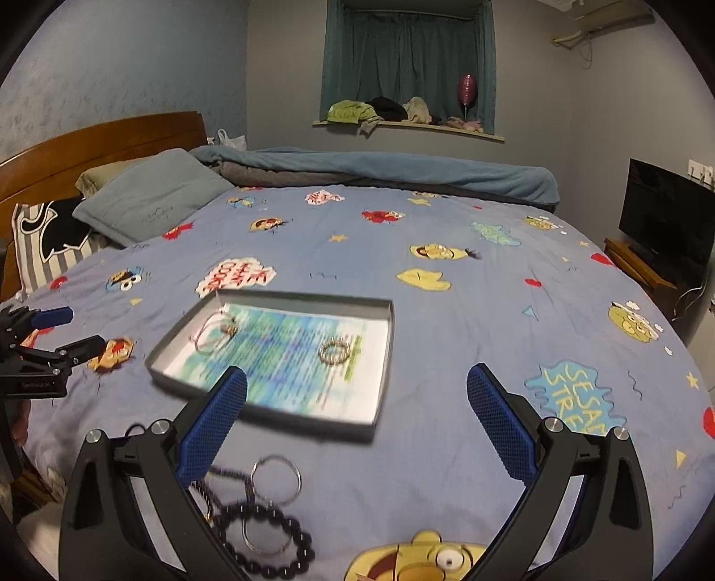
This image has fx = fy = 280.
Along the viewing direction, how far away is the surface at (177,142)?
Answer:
Close to 123.5 centimeters.
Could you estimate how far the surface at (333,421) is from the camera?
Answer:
Roughly 21.6 centimeters from the viewpoint.
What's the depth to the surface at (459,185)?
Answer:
Roughly 104.2 centimeters from the viewpoint.
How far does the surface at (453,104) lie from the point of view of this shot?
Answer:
Close to 216.3 centimeters.
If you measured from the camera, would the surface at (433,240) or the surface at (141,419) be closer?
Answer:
Pretty sure it's the surface at (141,419).
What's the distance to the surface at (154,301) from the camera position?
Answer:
It's 43.0 centimeters away.
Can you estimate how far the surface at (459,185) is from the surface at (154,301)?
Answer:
113.3 centimeters or so.
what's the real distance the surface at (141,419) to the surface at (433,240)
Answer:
It comes to 66.7 centimeters.
